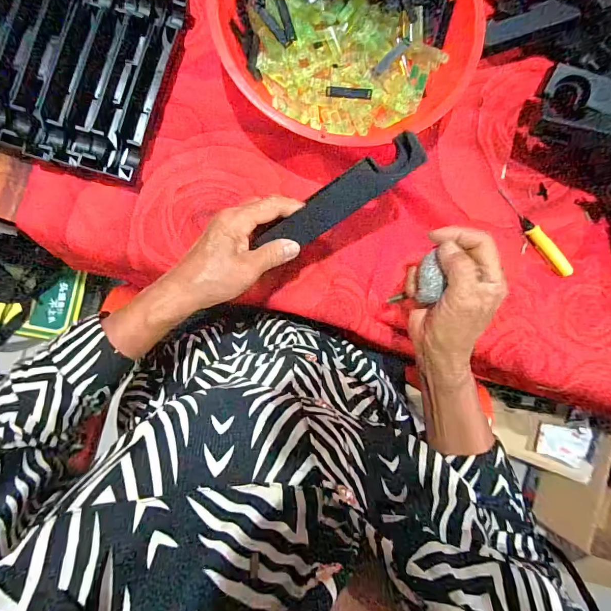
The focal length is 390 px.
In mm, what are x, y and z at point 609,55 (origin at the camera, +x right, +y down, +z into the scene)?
(314, -263, 402)

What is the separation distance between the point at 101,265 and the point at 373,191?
0.27 metres

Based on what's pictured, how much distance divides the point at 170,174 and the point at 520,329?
42.1 centimetres

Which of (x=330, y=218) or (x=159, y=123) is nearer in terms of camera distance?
(x=330, y=218)

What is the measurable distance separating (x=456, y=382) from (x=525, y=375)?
0.18 meters

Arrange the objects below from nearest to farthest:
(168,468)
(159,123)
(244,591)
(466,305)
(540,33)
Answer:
(244,591)
(168,468)
(466,305)
(159,123)
(540,33)

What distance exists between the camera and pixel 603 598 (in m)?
1.53

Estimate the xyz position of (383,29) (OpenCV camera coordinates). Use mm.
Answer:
(77, -278, 365)

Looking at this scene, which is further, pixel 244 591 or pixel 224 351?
pixel 224 351

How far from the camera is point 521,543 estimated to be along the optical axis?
356 mm

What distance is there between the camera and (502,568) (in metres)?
0.24

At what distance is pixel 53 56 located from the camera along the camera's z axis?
327mm

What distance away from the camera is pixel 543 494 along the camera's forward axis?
1.02 meters

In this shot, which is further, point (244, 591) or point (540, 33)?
point (540, 33)

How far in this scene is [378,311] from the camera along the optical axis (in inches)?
17.05

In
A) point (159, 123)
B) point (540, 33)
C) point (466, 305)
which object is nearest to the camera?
point (466, 305)

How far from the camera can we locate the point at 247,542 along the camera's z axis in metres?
0.19

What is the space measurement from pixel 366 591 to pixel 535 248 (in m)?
0.41

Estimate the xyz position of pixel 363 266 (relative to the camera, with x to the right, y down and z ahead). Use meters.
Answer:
(0.060, -0.045, 0.419)

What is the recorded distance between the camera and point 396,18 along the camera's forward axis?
1.179 feet

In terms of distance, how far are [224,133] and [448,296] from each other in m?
0.27

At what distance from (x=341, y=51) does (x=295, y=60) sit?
0.167 feet

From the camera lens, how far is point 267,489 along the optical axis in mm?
217
